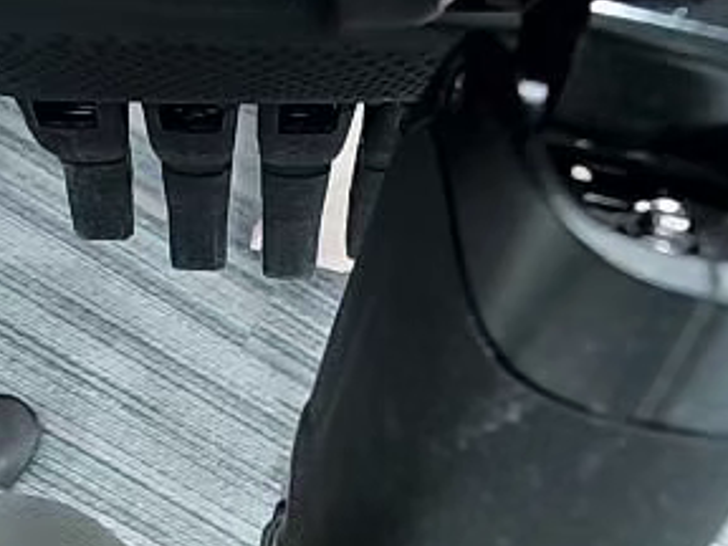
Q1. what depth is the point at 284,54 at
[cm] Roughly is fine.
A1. 8 cm

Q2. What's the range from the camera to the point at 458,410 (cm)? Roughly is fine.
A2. 7 cm

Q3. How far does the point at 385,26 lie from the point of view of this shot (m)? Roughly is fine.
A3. 0.07 m

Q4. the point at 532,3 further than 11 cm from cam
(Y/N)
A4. N

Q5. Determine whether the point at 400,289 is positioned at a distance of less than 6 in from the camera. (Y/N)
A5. Y

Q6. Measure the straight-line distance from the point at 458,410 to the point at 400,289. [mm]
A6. 12 mm

